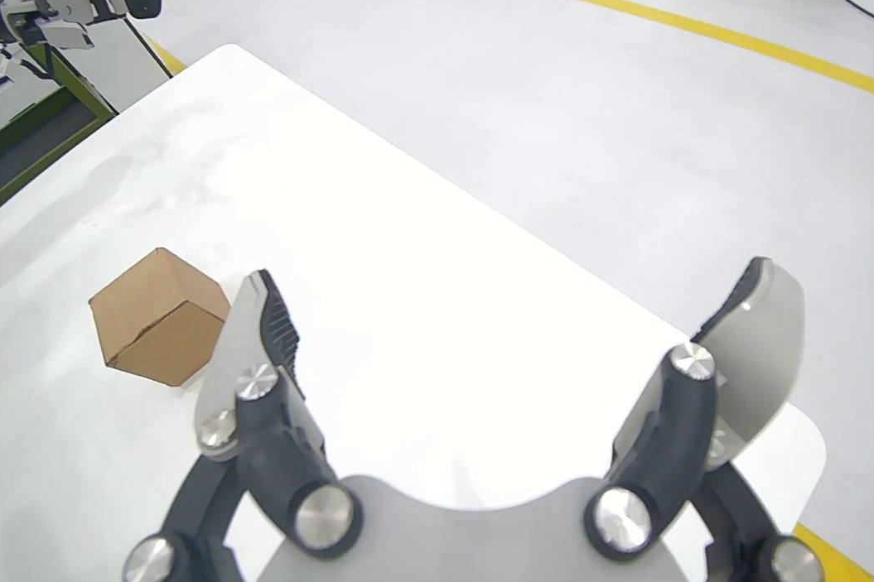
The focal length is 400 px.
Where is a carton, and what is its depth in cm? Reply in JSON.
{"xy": [156, 320], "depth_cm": 32.0}
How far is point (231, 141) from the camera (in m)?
0.547
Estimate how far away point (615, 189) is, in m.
1.176
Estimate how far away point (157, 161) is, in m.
0.544
